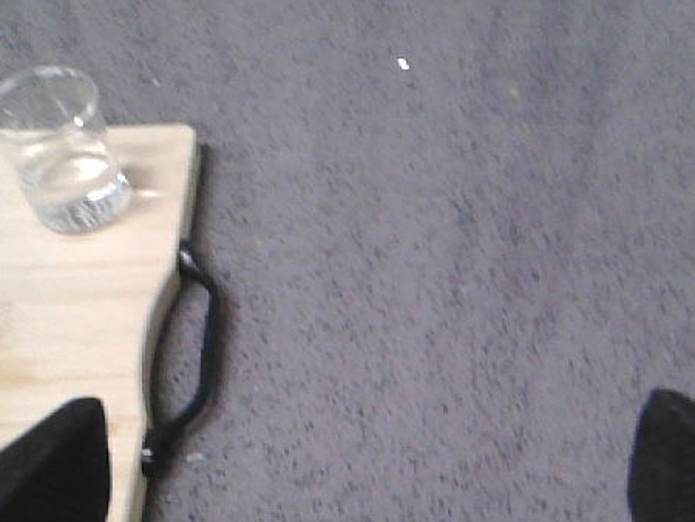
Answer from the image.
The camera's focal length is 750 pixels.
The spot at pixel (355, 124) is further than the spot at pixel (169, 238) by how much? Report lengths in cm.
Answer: About 7.8 cm.
